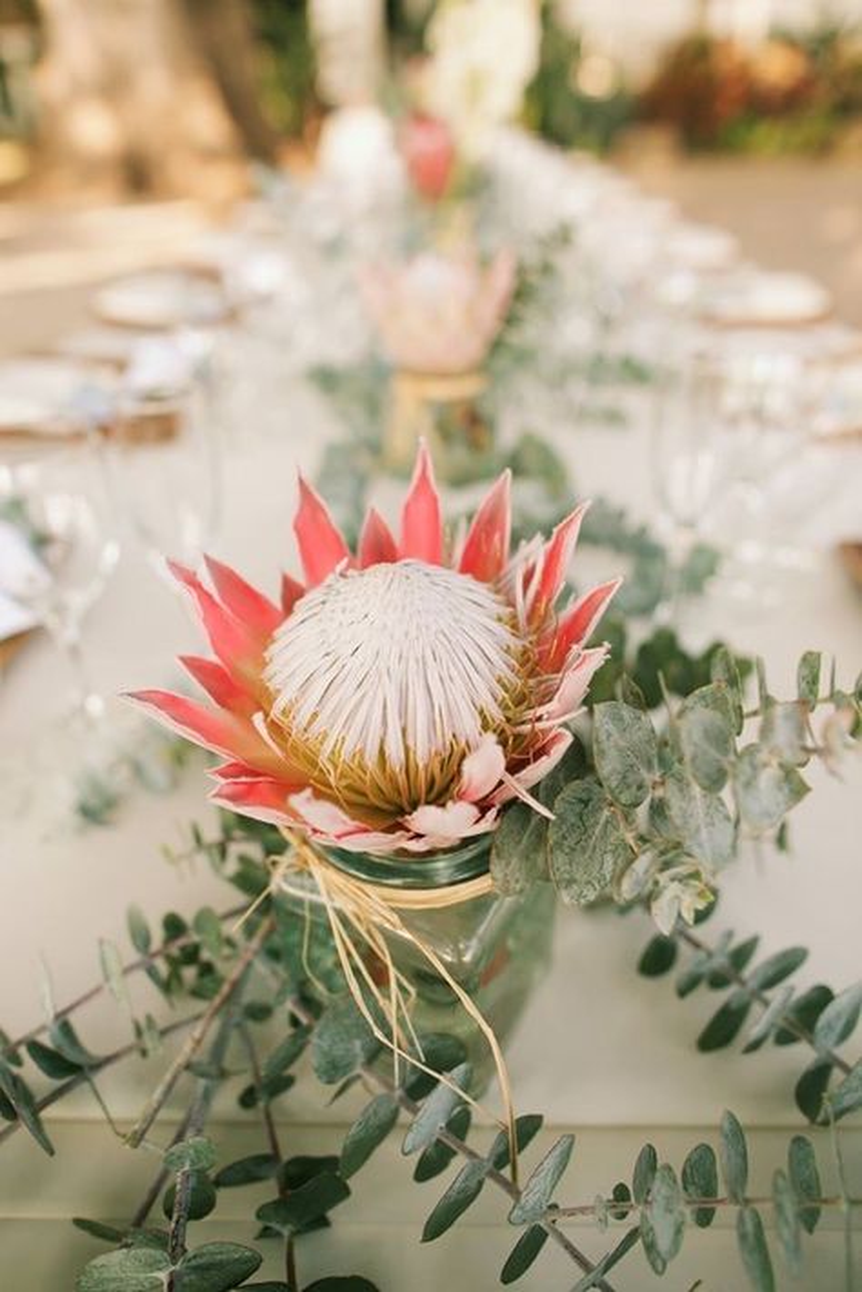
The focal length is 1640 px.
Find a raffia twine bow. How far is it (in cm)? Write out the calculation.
Pixel: (366, 936)
Opposite edges: (282, 827), (515, 1180)
Span in the image = √((515 − 282)² + (1180 − 827)²) = 423 px
True span ≈ 16.1 cm
Depth = focal length × true span / span in the image = 1640 × 16.1 / 423 = 62.4 cm
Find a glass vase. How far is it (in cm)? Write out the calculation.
Pixel: (462, 944)
Opposite edges: (411, 856), (513, 1027)
Span in the image = √((513 − 411)² + (1027 − 856)²) = 199 px
True span ≈ 7.9 cm
Depth = focal length × true span / span in the image = 1640 × 7.9 / 199 = 65.1 cm
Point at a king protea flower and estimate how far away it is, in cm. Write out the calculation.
Pixel: (393, 675)
Opposite edges: (186, 736), (611, 595)
Span in the image = √((611 − 186)² + (736 − 595)²) = 448 px
True span ≈ 16.5 cm
Depth = focal length × true span / span in the image = 1640 × 16.5 / 448 = 60.4 cm
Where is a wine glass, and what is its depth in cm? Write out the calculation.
Pixel: (684, 460)
Opposite edges: (671, 620), (690, 355)
Span in the image = √((690 − 671)² + (620 − 355)²) = 266 px
True span ≈ 15.3 cm
Depth = focal length × true span / span in the image = 1640 × 15.3 / 266 = 94.3 cm
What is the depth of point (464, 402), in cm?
119.1
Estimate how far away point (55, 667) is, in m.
0.968
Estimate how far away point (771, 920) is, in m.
0.758
